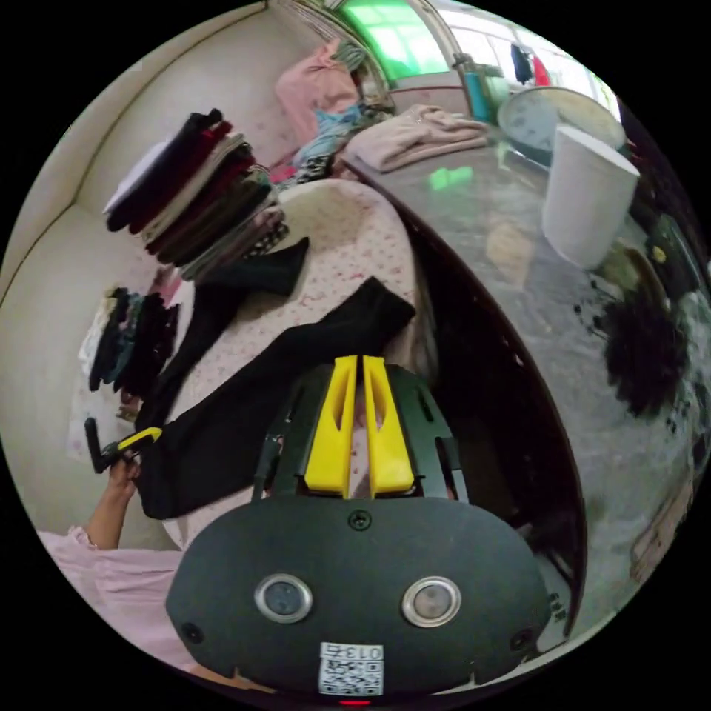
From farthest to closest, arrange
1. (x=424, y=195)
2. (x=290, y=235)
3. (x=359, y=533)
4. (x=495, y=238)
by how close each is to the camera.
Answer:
(x=290, y=235) > (x=424, y=195) > (x=495, y=238) > (x=359, y=533)

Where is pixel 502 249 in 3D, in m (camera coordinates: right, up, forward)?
(0.182, 0.139, 0.199)

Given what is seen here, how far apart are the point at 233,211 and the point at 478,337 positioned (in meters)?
0.579

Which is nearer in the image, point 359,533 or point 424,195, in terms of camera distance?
point 359,533

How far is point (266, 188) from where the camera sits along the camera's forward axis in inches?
14.78

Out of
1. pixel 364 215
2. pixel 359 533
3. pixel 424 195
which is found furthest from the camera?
pixel 364 215

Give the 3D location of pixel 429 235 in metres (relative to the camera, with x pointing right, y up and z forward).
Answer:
(0.112, 0.190, 0.272)

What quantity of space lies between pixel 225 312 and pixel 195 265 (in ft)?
0.643

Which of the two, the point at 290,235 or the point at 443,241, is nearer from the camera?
the point at 443,241

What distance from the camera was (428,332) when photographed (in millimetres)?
277

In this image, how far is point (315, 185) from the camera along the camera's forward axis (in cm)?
55.0

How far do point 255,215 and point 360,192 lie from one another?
10.87 inches

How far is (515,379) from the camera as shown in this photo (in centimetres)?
20.0

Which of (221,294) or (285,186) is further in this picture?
(285,186)

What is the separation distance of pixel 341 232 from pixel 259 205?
254mm

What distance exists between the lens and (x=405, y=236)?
12.26 inches

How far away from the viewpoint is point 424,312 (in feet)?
0.915

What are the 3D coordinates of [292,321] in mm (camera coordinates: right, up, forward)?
(-113, 70, 349)

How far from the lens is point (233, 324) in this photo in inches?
17.01

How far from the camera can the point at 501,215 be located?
8.32 inches

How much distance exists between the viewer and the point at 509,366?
0.674ft

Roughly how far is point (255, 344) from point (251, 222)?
0.336 metres

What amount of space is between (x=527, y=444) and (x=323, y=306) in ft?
1.131
